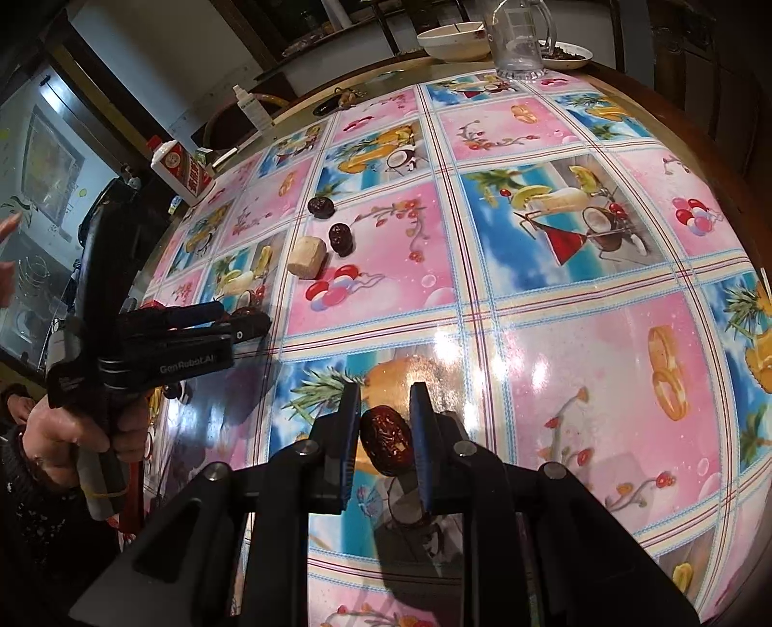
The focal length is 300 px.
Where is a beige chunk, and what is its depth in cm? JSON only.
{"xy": [307, 257], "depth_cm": 21.3}
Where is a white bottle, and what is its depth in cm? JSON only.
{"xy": [250, 105], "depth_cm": 51.8}
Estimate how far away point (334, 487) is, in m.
0.06
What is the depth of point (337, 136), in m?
0.36
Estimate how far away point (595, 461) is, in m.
0.10
